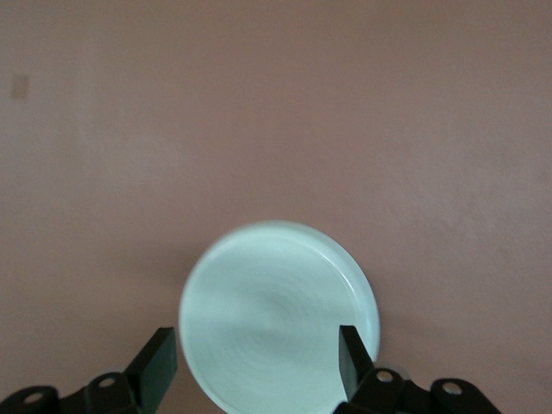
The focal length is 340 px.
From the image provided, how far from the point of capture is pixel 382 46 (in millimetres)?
291

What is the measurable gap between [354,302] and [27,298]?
35.5cm

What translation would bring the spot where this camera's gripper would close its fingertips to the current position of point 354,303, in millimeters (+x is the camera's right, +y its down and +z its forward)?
(69, 10, 97)

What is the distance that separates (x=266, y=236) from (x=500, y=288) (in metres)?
0.189

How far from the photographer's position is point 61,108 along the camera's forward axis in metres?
0.373

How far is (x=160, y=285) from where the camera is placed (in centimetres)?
32.8

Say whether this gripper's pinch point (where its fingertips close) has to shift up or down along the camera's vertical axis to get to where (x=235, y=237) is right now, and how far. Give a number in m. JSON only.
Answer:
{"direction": "up", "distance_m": 0.039}

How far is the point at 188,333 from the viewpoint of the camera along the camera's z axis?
11.70 inches

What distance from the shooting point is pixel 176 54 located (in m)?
0.341

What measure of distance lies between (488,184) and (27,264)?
1.534 feet

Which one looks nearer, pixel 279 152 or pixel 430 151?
pixel 430 151

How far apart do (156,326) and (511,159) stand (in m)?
0.346

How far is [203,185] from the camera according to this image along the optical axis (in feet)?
1.064

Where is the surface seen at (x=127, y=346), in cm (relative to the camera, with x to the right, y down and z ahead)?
(-15.2, 13.6, 33.3)

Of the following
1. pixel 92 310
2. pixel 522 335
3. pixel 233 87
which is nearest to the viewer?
pixel 522 335

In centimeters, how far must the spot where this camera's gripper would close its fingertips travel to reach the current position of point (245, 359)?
13.9

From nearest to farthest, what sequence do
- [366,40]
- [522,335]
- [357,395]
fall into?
[357,395] < [522,335] < [366,40]

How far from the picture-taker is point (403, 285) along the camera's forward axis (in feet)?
0.896

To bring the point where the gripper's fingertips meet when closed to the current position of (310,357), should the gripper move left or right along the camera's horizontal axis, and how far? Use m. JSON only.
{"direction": "right", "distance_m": 0.036}

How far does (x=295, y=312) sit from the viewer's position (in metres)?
0.275

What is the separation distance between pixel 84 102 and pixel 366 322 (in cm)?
36.5

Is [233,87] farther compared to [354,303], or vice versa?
[233,87]

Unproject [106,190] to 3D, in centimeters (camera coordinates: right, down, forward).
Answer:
(-18.2, -2.2, 35.1)

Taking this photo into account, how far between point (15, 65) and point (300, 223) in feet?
1.279

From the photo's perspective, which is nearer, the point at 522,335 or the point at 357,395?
the point at 357,395

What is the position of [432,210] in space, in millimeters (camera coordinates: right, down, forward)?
(126, 0, 272)

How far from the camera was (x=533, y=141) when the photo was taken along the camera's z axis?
258 millimetres
